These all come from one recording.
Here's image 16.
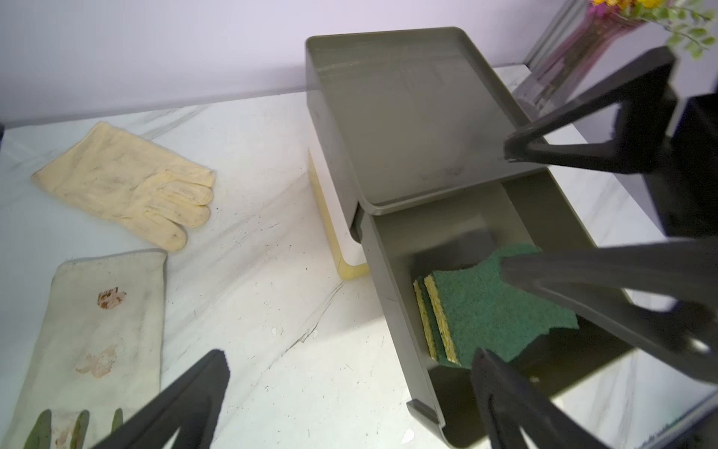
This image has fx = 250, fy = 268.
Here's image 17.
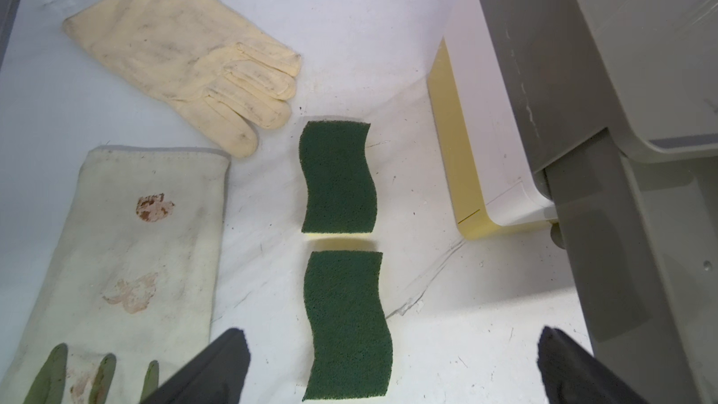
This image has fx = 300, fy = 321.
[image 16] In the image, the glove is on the left.
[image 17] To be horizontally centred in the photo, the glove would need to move right.
